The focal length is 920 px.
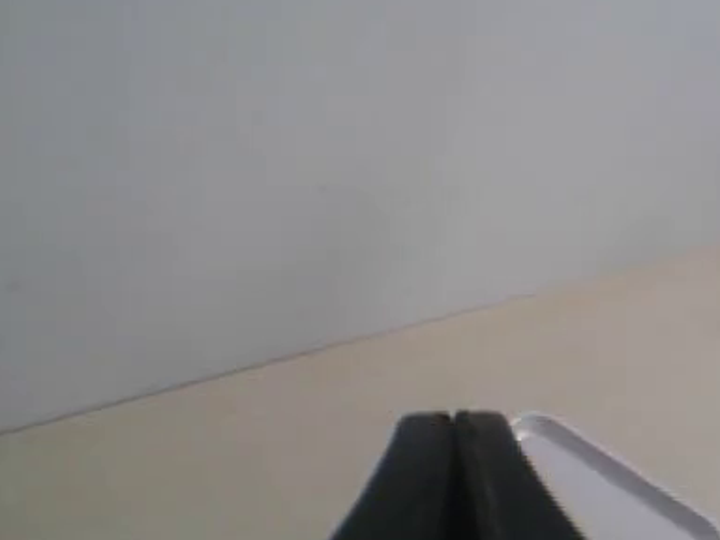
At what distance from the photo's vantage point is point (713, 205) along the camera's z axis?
1.037m

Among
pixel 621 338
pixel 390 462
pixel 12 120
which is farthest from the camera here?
pixel 621 338

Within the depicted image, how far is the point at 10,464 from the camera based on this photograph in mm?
687

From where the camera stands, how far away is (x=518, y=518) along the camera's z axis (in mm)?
88

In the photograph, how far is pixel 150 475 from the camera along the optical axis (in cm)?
68.9

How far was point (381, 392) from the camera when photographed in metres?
0.787

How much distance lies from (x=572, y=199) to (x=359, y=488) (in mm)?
381

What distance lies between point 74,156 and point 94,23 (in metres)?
0.091

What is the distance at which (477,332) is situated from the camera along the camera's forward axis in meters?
0.874

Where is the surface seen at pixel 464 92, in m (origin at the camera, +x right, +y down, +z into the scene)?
(0.087, -0.148, 0.762)

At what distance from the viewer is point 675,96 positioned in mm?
903

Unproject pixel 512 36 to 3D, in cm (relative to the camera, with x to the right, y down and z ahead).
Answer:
(12.7, -19.5, 75.7)

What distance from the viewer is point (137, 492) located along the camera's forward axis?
67.4 cm

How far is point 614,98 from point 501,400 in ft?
1.012

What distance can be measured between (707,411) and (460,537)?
2.543 feet

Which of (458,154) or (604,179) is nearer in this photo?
(458,154)

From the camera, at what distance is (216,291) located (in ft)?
2.448

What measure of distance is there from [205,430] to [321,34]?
31.3 cm

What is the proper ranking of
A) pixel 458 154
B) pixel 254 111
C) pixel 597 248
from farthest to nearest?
1. pixel 597 248
2. pixel 458 154
3. pixel 254 111

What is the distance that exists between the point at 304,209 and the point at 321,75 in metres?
0.113

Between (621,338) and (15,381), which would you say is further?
(621,338)

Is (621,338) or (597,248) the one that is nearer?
(621,338)

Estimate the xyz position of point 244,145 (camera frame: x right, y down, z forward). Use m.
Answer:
(-0.084, -0.092, 0.686)
